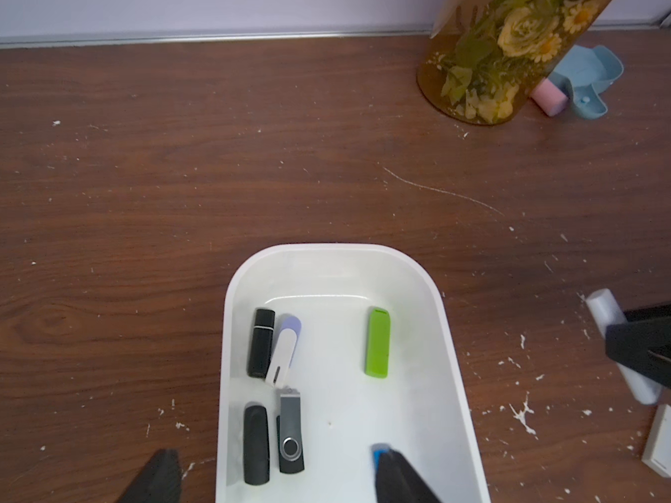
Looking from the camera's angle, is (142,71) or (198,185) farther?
(142,71)

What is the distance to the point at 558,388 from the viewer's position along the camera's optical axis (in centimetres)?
34.0

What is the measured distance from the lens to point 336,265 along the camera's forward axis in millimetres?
302

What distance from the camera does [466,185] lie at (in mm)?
430

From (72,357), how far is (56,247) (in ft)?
0.350

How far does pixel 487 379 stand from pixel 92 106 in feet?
1.676

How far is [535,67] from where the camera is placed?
418 millimetres

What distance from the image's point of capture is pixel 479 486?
229mm

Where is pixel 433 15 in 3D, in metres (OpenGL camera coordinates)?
(0.141, 0.331, -0.546)

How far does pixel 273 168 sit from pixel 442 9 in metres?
0.276

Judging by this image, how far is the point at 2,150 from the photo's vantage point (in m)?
0.320

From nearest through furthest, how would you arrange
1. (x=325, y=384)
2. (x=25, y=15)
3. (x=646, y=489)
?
(x=325, y=384) < (x=646, y=489) < (x=25, y=15)

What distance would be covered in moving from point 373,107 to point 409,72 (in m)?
0.093

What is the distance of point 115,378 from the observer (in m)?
0.253

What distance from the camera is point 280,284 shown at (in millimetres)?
304

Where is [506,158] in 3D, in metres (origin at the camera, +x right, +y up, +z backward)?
(0.206, 0.107, -0.464)

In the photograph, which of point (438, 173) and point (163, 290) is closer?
point (163, 290)

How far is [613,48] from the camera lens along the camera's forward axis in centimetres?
63.3

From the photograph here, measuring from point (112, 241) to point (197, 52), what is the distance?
11.38 inches

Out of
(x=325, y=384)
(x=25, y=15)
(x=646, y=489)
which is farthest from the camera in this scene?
(x=25, y=15)

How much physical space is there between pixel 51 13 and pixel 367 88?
0.428 m

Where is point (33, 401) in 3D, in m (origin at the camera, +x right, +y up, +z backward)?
(-0.242, -0.113, -0.231)
